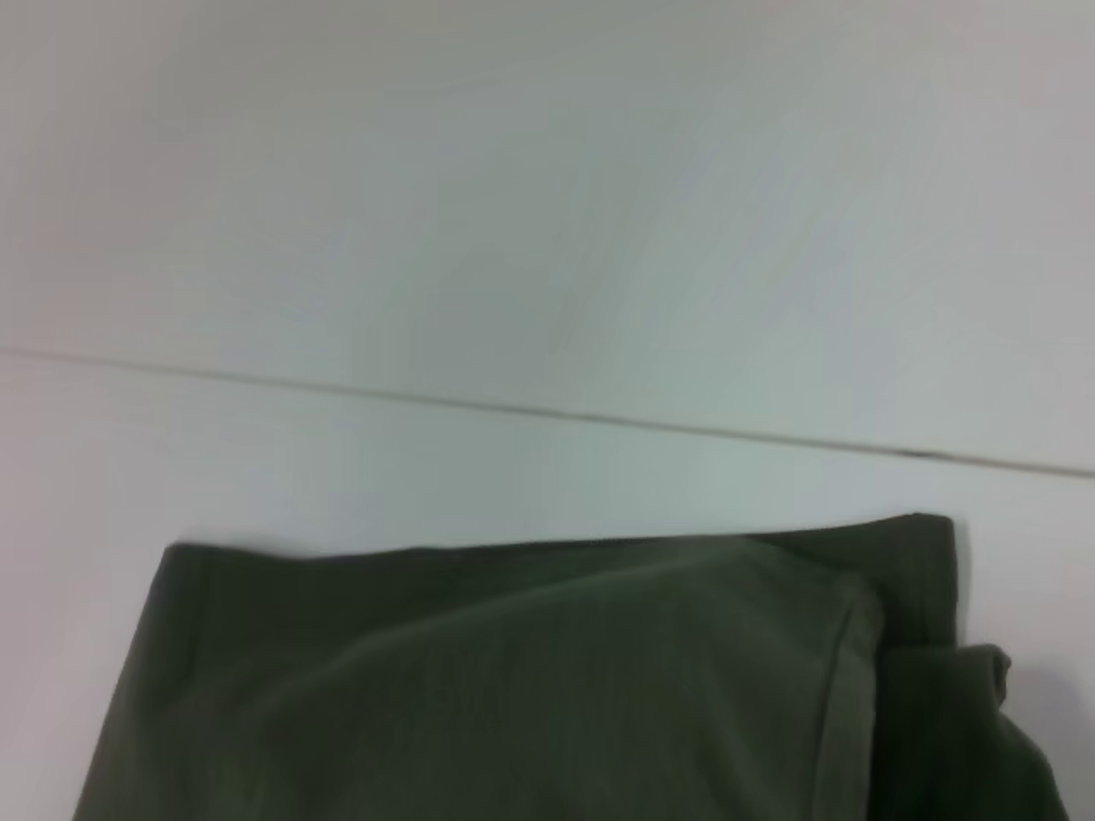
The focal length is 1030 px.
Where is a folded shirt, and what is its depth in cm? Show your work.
Location: (548, 685)
Edges: (124, 667), (1008, 667)
Apparent size = 1008 - 124 = 884 px
Physical size ≈ 28.6 cm
Distance = focal length × physical size / apparent size = 1030 × 28.6 / 884 = 33.3 cm
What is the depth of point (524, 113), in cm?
50.3
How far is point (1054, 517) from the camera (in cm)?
31.2
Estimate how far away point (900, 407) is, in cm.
34.9
